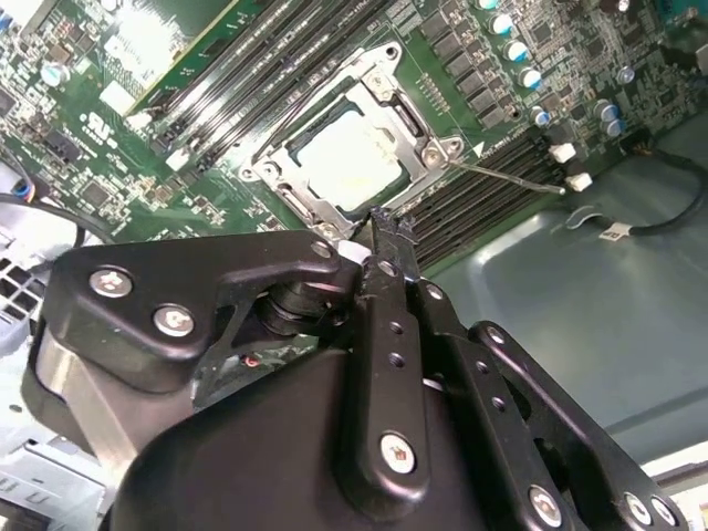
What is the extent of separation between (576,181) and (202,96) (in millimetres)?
187

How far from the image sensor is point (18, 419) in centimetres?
21.8

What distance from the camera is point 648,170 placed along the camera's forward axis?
215mm

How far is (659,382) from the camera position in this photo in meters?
0.153

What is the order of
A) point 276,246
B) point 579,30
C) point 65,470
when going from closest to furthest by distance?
point 276,246
point 579,30
point 65,470

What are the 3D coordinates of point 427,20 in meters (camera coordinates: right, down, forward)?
(0.033, -0.105, 0.188)

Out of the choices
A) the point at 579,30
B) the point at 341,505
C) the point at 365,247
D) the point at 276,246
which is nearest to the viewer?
the point at 341,505

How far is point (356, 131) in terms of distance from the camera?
0.213 metres

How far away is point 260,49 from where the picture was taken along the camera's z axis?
19.7 cm

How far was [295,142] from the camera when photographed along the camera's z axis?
0.218 m

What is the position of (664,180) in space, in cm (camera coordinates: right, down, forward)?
(14.8, -3.9, 20.5)

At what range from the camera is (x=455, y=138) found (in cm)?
22.1

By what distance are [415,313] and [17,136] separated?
0.227 m

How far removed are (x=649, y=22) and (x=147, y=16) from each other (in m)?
0.223

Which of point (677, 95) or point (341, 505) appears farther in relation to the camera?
point (677, 95)

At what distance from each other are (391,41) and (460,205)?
91 millimetres

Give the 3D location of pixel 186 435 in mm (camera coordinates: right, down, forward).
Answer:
(-22, 23, 59)

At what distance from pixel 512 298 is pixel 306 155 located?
127 millimetres

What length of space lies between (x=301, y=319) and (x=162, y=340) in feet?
0.154

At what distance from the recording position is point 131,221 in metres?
0.249

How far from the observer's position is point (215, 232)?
0.831 ft

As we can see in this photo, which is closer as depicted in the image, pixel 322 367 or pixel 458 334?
pixel 322 367

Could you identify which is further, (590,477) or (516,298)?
(516,298)
